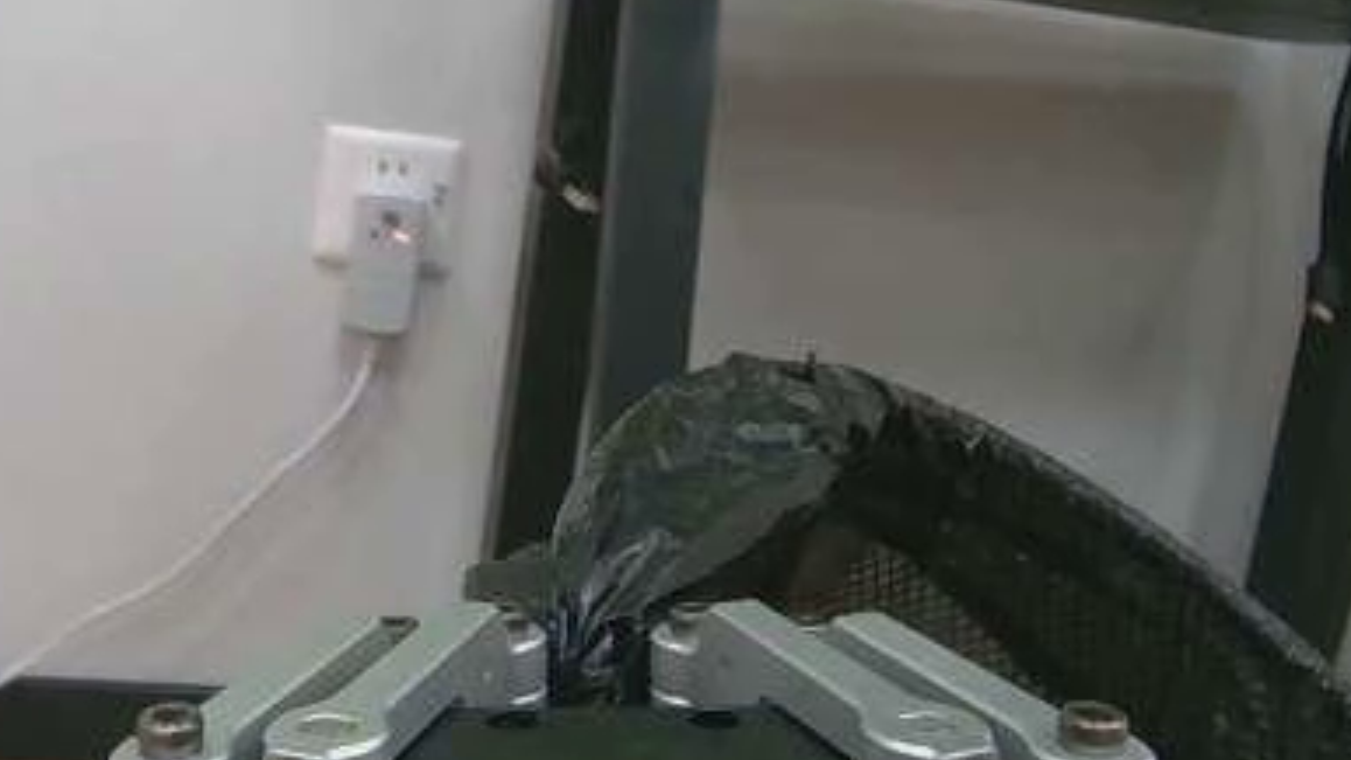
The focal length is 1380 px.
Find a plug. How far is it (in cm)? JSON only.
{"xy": [386, 225], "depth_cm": 83.6}
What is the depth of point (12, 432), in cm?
85.9
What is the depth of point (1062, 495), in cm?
28.4
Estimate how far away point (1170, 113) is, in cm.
93.9
